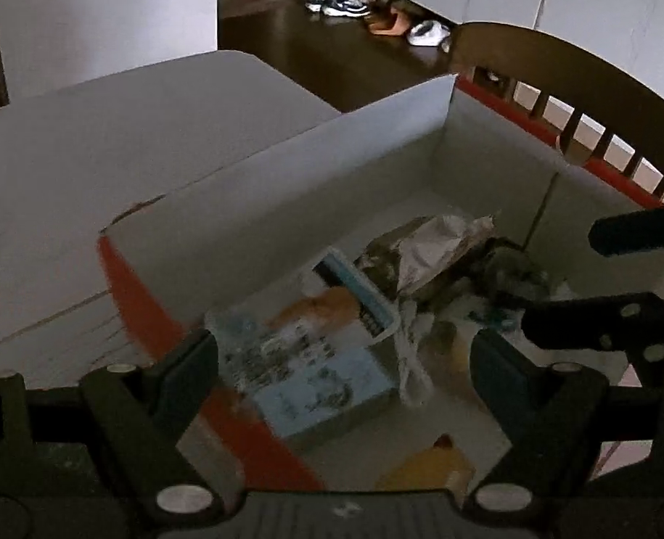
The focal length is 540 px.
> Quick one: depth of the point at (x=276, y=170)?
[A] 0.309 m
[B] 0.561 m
A
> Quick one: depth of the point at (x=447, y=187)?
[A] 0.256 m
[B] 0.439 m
B
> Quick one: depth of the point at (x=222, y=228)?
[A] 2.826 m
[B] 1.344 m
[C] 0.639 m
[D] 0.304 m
D
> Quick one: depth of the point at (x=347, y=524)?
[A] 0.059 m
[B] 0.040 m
A
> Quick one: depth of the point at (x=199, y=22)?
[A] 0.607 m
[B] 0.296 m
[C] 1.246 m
C
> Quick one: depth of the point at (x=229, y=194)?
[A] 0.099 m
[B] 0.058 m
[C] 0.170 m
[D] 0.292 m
D
